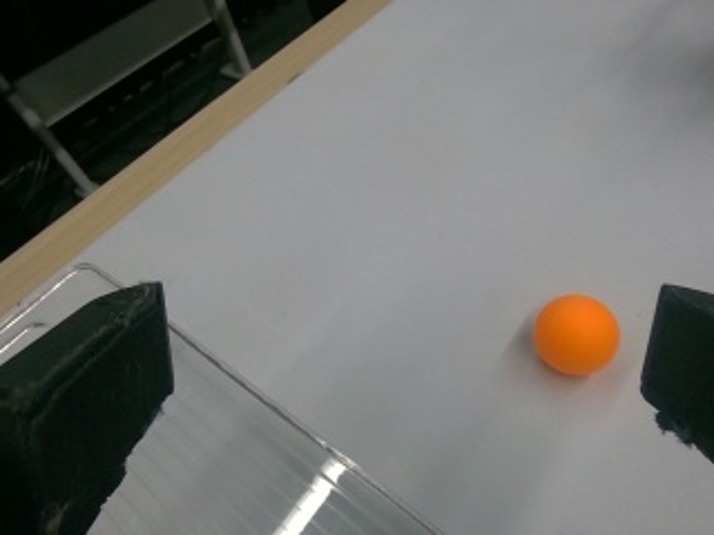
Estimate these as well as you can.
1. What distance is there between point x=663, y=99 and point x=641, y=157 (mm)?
73 mm
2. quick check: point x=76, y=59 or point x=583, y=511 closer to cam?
Point x=583, y=511
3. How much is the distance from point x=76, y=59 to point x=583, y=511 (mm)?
1785 mm
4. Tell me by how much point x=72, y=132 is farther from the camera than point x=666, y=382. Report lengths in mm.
1807 mm
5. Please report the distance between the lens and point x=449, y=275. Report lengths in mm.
309 mm
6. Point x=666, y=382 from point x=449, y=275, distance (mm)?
229 mm
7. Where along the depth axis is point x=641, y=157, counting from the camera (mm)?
339 mm
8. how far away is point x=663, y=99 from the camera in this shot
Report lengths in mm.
371 mm
